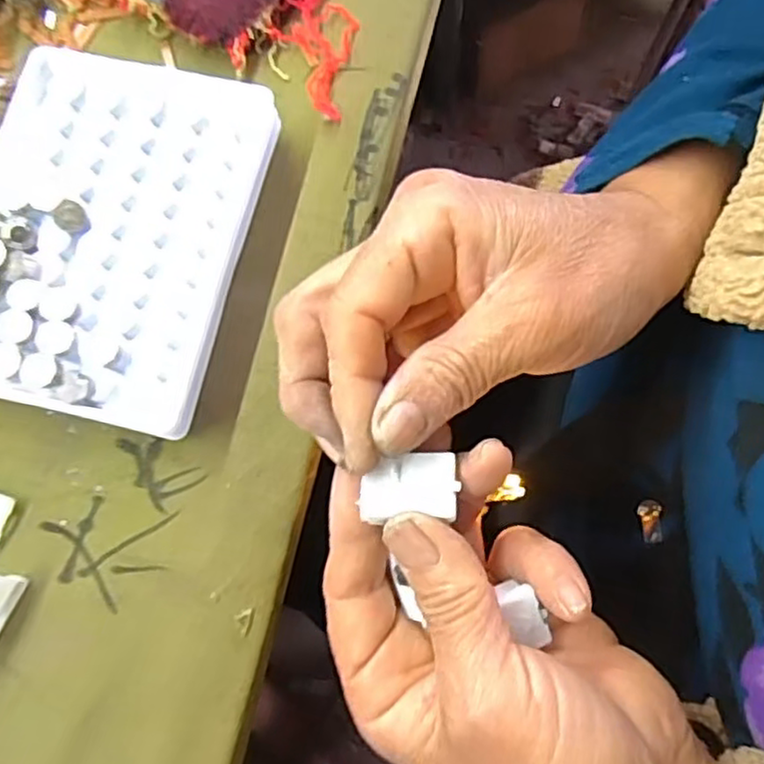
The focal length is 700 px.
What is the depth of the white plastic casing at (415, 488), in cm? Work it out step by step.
Edges: (359, 487), (461, 487)
True size ≈ 2.9 cm
Size in the image = 461 - 359 = 102 px
Depth = focal length × true size / size in the image = 700 × 2.9 / 102 = 19.9 cm
